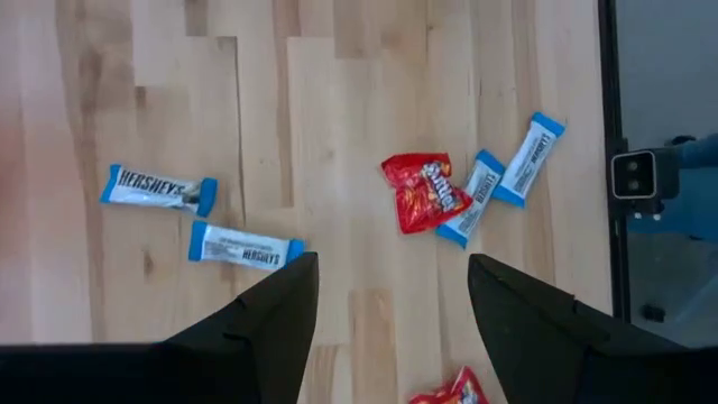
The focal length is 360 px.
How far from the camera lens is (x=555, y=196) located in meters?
0.364

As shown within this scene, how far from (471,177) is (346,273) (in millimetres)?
146

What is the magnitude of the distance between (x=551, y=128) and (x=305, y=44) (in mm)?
248

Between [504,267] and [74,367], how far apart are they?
3.47 inches

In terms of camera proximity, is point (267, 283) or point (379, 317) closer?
point (267, 283)

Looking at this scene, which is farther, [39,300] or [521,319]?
[39,300]

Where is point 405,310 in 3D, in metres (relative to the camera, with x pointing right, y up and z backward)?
(0.041, -0.099, -0.343)

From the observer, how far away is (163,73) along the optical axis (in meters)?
0.313

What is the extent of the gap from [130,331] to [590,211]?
44.8 cm

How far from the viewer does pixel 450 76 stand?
350 mm

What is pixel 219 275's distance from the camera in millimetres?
319

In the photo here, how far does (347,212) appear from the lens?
335mm

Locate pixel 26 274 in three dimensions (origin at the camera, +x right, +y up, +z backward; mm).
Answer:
(-278, -57, -298)

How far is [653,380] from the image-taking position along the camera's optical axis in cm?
4.8

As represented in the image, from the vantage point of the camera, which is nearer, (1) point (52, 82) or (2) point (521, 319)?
(2) point (521, 319)

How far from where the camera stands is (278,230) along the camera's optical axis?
327 millimetres

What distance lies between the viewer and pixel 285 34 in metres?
0.328

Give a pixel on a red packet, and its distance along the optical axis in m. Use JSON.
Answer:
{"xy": [424, 192], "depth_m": 0.325}
